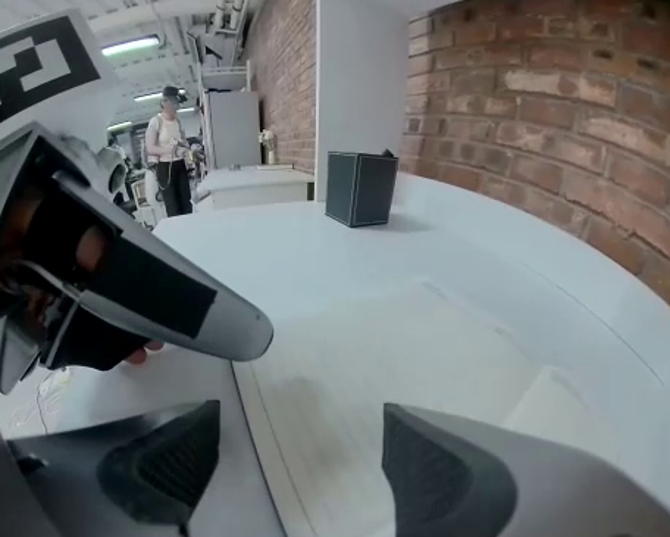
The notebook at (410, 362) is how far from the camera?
Around 14.5 centimetres
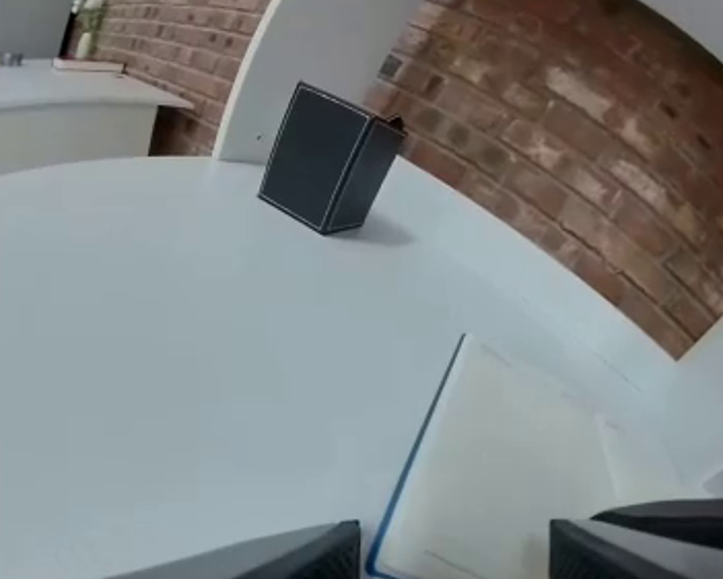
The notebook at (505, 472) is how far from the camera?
Around 13.9 centimetres
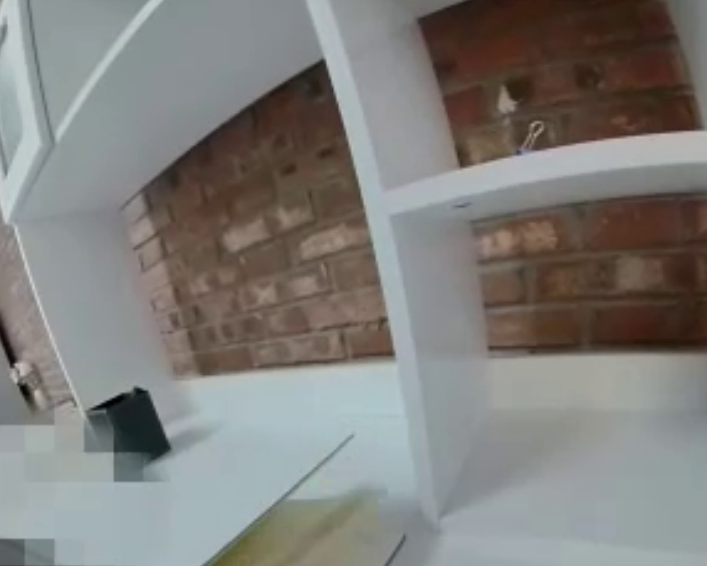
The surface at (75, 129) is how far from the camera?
Around 44.7 centimetres
